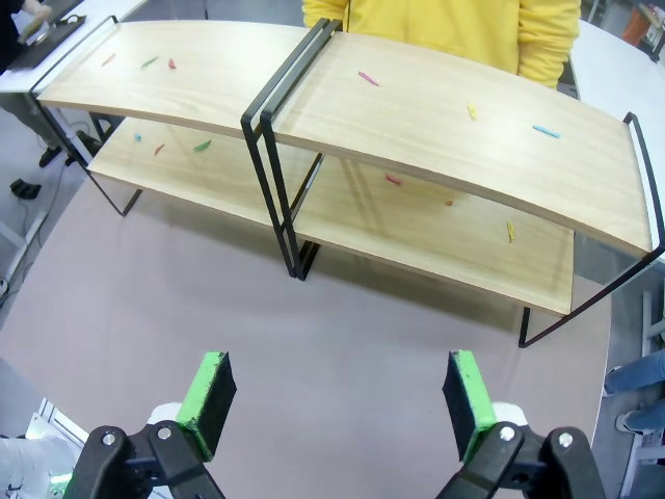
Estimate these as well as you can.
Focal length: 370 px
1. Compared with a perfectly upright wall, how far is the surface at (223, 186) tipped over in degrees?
About 88 degrees
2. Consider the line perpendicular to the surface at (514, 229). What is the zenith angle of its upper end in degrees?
About 1 degree
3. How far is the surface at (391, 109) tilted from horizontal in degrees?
About 1 degree
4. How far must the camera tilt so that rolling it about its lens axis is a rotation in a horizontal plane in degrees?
About 27 degrees
